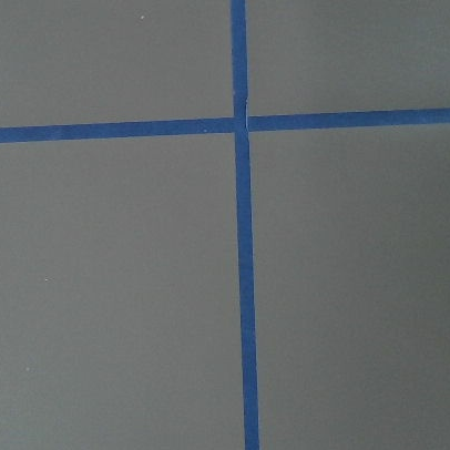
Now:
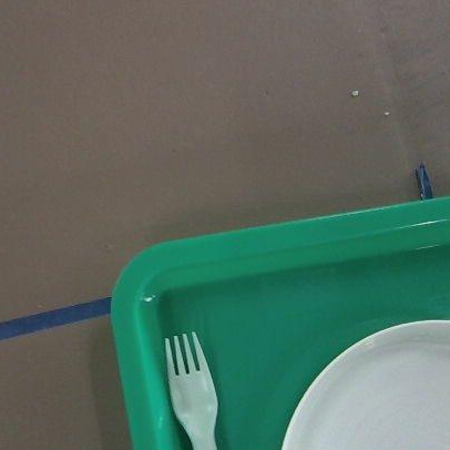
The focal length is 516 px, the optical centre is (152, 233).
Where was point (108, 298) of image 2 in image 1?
out of view
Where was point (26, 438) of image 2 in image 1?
[434, 212]
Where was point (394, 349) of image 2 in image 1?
out of view
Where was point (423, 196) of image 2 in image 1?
out of view
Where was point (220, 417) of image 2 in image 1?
out of view
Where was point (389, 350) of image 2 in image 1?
out of view
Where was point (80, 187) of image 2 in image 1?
out of view
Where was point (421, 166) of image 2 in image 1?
out of view
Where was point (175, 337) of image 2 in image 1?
out of view
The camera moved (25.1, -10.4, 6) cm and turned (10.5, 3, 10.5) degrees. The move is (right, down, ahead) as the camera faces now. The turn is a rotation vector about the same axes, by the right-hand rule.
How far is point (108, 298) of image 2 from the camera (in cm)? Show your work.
Match in image 1: out of view, so can't triangulate
Estimated depth ≈ 31.2 cm
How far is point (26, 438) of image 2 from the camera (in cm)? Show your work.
Match in image 1: (434, 212)
Lens distortion: small
Without the rotation = (434, 212) rotated by (-10.5, -3, -10.5) degrees = (400, 258)
Parallax in x = 400 - 26 = 374 px
Pixels from centre = 400 - 152 = 248 px
Depth = (focal length · move right - pixels from centre · move ahead) / parallax = (516 · 25.1 - 248 · 6) / 374 = (12951.6 - 1488) / 374 = 11463.6 / 374 = 30.7 cm
